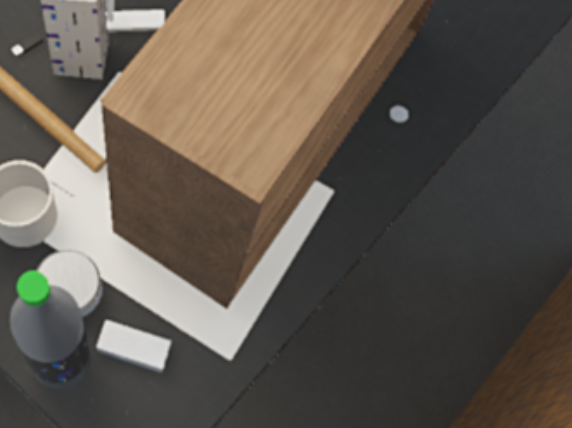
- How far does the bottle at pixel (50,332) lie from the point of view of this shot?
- About 87.0 cm
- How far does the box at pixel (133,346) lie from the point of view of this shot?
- About 107.5 cm
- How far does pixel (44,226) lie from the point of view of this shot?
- About 109.4 cm
